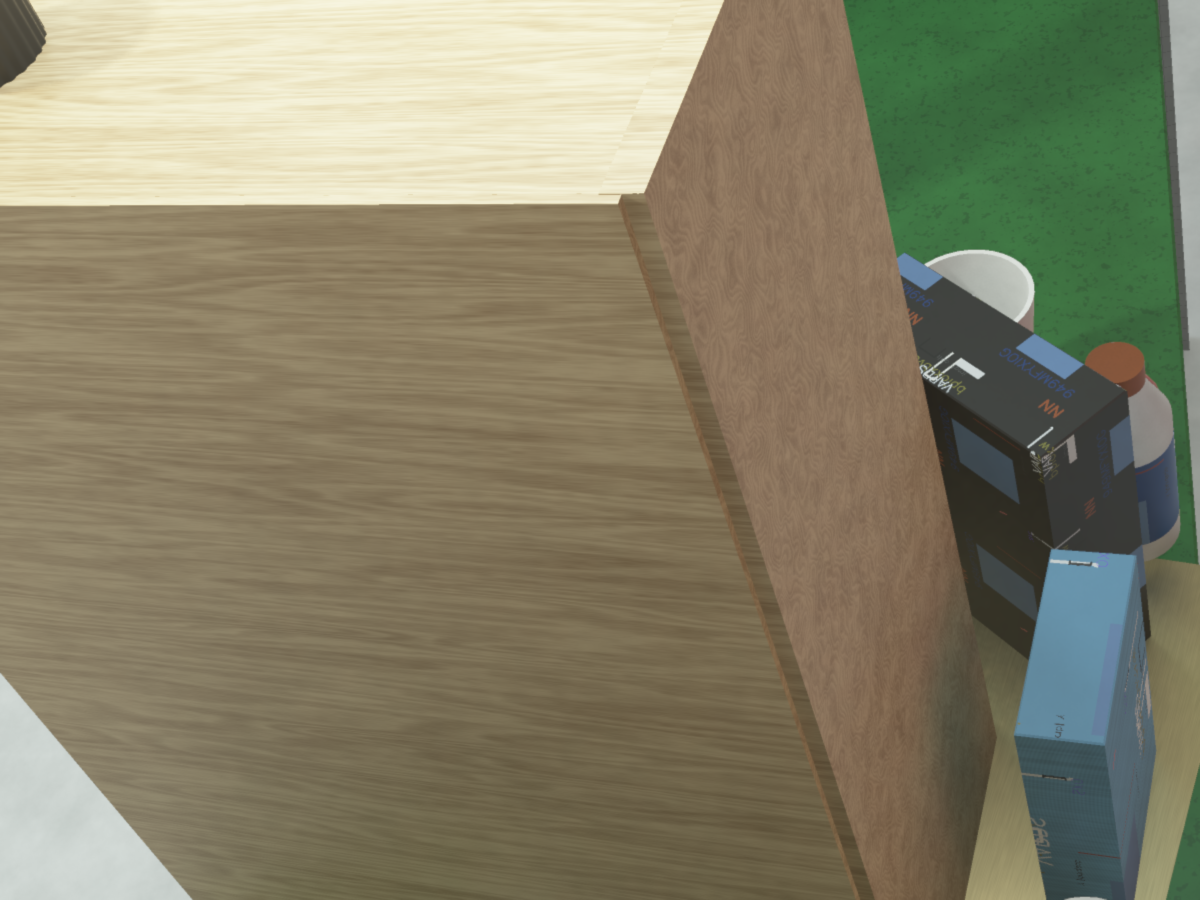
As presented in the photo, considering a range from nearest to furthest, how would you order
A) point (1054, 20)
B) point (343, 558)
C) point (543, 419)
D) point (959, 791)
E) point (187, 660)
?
1. point (543, 419)
2. point (343, 558)
3. point (187, 660)
4. point (959, 791)
5. point (1054, 20)

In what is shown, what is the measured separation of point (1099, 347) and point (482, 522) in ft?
1.54

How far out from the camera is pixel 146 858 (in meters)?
1.92

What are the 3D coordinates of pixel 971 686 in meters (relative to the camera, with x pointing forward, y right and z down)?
(0.940, 0.186, 0.118)

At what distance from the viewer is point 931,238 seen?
50.60 inches

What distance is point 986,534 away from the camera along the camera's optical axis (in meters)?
0.98

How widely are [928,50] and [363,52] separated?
912 mm

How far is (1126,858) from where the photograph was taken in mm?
888

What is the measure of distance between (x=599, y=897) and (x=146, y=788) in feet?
0.76

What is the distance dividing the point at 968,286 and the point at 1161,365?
5.23 inches

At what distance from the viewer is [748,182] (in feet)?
1.92

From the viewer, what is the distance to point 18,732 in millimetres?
2083

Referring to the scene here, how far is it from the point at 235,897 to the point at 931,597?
0.40 m

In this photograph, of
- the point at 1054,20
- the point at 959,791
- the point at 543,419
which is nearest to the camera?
the point at 543,419

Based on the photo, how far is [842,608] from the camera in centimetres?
71.1

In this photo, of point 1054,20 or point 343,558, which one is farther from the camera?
point 1054,20

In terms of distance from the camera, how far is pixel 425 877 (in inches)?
35.04

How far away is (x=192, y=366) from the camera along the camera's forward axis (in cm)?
62.5

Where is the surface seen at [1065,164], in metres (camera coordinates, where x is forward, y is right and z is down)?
(1.299, 0.322, -0.198)

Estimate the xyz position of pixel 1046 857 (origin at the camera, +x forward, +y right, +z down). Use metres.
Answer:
(0.887, 0.211, 0.193)

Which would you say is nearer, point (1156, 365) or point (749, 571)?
point (749, 571)

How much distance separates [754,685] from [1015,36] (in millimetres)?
873

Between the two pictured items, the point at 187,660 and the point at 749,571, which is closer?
the point at 749,571
